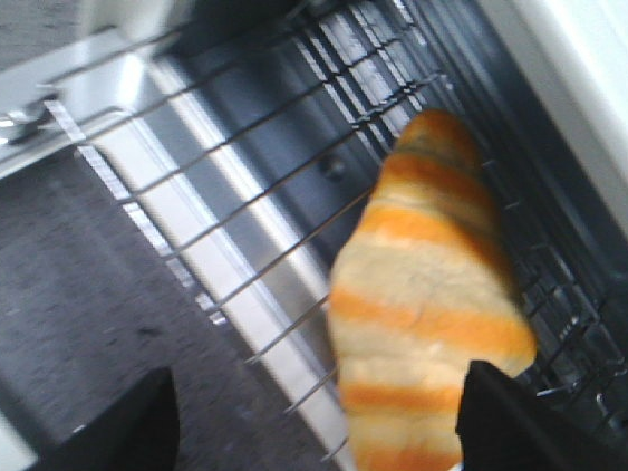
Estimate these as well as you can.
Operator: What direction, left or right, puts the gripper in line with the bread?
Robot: right
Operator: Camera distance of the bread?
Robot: roughly 0.185 m
